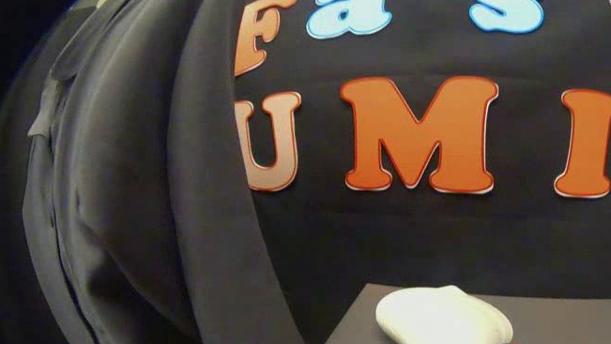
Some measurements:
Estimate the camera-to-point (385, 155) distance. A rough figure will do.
0.74m
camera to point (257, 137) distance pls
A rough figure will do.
0.85m
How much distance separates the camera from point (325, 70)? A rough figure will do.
0.76m
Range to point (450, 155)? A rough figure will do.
0.68m
